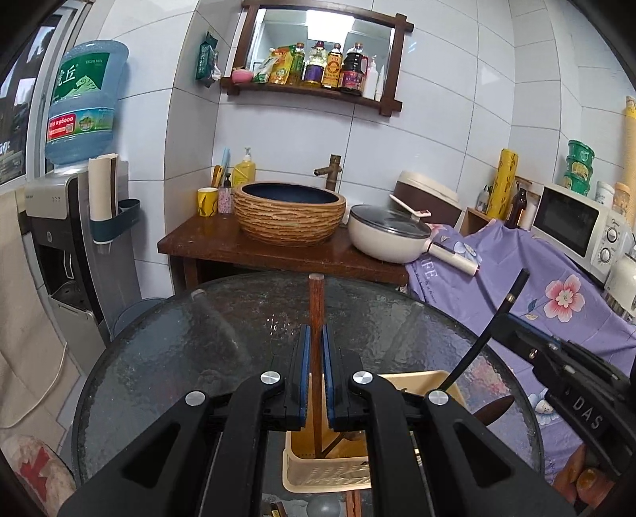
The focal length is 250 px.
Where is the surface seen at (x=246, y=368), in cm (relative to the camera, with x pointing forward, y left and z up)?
(33.7, 10.8, -15.4)

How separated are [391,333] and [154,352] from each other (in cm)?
44.5

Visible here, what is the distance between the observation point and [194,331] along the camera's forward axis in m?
0.380

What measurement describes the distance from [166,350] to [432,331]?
1.729 ft

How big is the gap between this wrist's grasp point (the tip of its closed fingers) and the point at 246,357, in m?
0.277

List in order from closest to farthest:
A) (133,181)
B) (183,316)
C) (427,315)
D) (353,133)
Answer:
(183,316) → (427,315) → (133,181) → (353,133)

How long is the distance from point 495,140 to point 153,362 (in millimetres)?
1595

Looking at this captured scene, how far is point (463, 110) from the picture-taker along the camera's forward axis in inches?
33.82

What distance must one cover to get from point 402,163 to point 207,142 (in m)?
0.870

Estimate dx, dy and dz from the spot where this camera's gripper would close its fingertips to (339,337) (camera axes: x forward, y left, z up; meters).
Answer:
(0.310, -0.041, -0.094)

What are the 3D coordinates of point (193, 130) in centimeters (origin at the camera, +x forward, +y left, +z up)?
(71.3, 45.7, 50.7)

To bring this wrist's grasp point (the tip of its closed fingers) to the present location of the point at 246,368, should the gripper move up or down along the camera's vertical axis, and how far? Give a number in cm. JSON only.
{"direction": "down", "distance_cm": 11.9}

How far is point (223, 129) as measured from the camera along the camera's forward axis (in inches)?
35.53

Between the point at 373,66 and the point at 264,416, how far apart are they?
1.119 metres

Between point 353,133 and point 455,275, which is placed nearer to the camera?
point 455,275

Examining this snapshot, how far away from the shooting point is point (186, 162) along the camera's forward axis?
73.3 cm

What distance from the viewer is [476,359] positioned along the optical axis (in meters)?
0.410

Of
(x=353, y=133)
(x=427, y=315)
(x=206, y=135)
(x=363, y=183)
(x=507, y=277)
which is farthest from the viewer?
(x=363, y=183)

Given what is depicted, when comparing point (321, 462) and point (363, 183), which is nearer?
point (321, 462)

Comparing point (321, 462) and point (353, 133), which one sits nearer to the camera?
point (321, 462)

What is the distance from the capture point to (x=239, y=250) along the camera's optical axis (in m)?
0.680

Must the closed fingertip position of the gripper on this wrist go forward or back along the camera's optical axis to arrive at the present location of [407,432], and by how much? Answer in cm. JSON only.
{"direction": "back", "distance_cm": 7.9}

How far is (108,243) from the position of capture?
49.8 cm

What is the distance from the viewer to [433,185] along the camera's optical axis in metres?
0.853

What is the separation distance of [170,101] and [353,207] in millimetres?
705

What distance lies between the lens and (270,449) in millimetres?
229

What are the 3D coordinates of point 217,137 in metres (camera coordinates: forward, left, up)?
(0.916, 0.447, 0.581)
